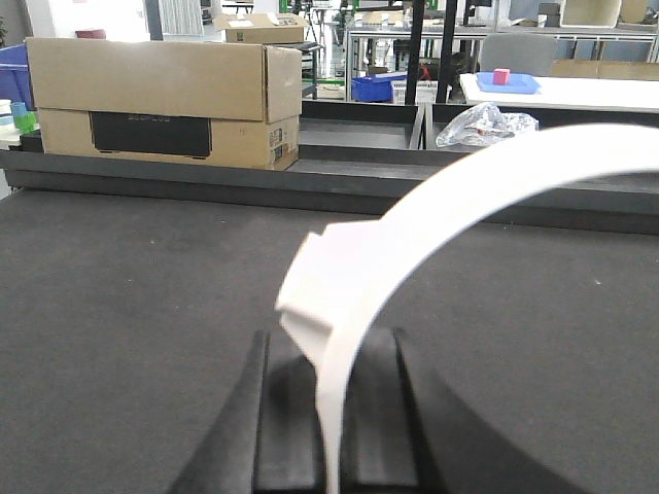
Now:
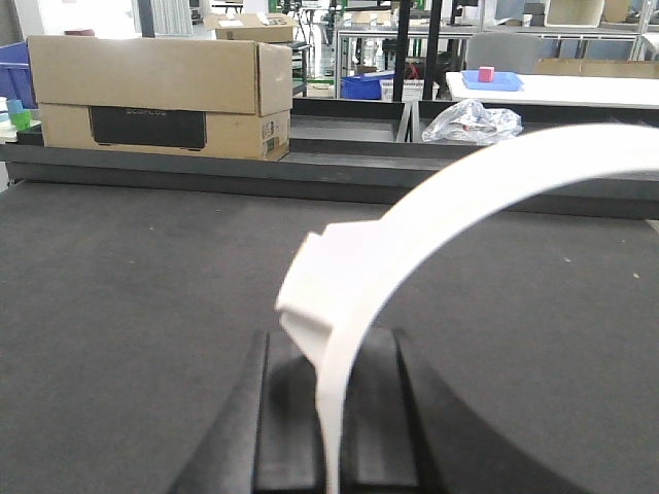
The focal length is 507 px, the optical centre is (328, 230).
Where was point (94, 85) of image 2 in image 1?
[94, 90]
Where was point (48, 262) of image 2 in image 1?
[42, 279]
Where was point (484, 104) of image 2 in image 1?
[500, 108]
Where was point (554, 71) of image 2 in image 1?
[570, 73]
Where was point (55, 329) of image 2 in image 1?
[44, 356]
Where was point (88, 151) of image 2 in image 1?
[88, 159]
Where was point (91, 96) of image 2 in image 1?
[91, 101]
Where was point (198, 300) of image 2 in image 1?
[198, 323]
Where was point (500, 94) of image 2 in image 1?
[516, 97]
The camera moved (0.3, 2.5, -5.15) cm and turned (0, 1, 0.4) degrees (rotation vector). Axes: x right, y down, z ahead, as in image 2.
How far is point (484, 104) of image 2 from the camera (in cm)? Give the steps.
Match in image 1: (500, 108)
Lens distortion: small
Corrected for the turn = (500, 108) rotated by (0, -1, -0.4) degrees = (489, 108)
Parallax in x = 489 − 484 = 5 px, too small to triangulate
Depth by eye ≈ 192.5 cm
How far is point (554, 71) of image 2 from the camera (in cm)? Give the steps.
Match in image 1: (570, 73)
Lens distortion: small
Corrected for the turn = (570, 73) rotated by (0, -1, -0.4) degrees = (558, 73)
Parallax in x = 558 − 554 = 4 px, too small to triangulate
Depth by eye ≈ 326.4 cm
